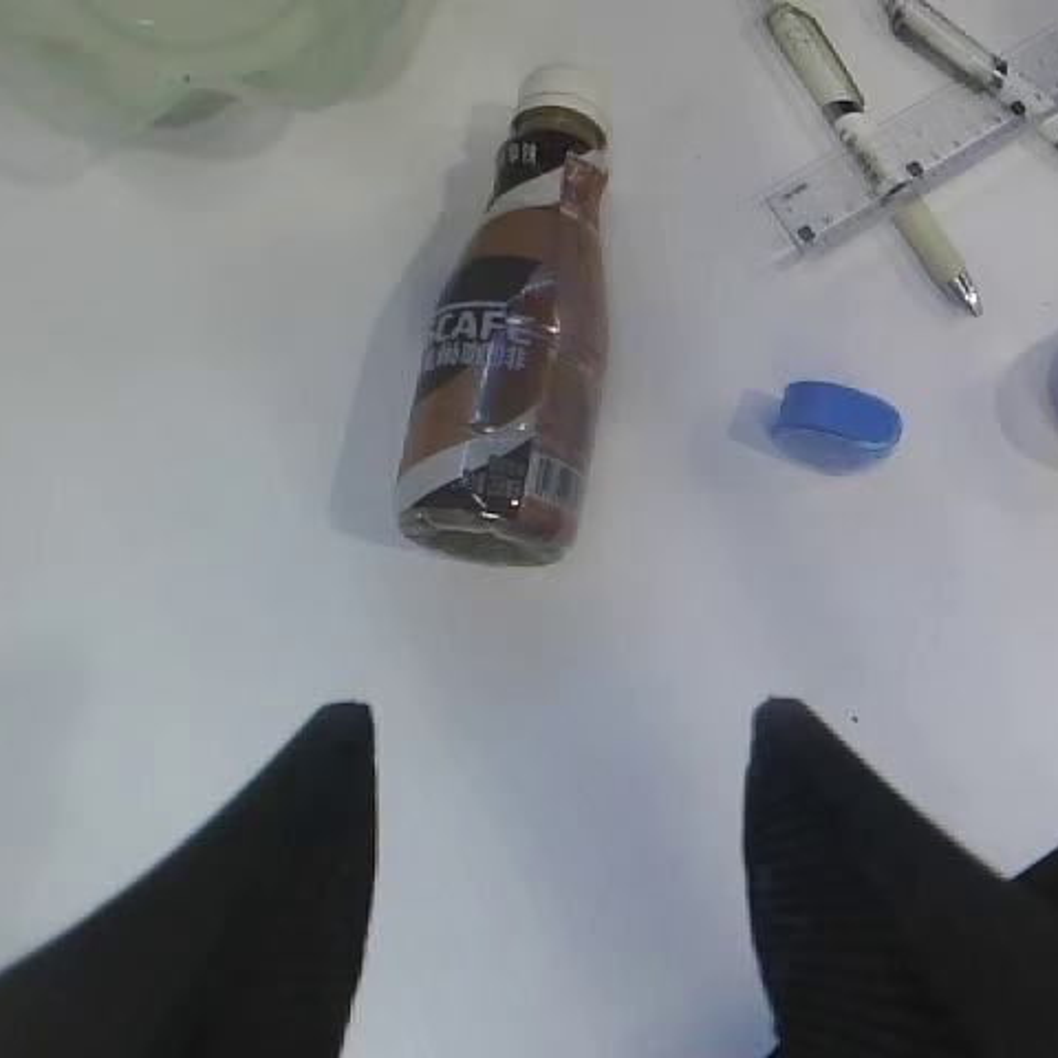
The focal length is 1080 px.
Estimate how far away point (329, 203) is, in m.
0.390
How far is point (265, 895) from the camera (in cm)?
8.0
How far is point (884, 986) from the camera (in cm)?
7.9
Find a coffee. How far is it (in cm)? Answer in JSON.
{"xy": [508, 351], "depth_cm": 32.4}
